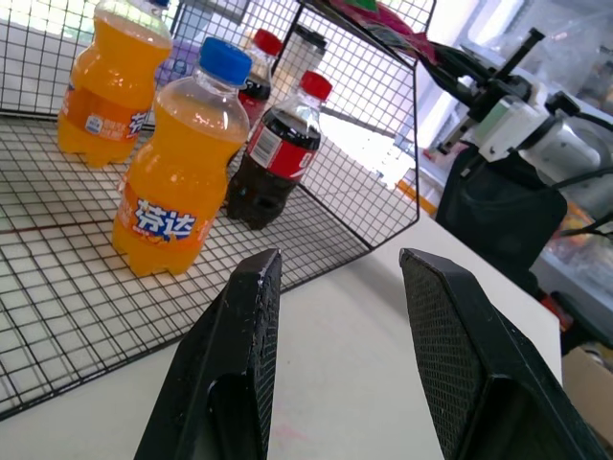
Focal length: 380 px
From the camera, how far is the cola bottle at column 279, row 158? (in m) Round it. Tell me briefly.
About 0.33 m from the camera.
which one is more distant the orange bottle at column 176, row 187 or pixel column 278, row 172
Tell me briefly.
Pixel column 278, row 172, I'd say.
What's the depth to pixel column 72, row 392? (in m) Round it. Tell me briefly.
The camera is 0.18 m from pixel column 72, row 392.
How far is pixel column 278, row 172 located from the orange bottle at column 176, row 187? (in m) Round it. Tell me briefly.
0.13 m or so.
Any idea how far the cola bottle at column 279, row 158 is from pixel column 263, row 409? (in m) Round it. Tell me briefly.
About 0.28 m apart.
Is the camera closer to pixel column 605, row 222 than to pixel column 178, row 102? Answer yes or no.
No
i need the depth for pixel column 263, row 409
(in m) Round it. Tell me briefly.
Close to 0.07 m.
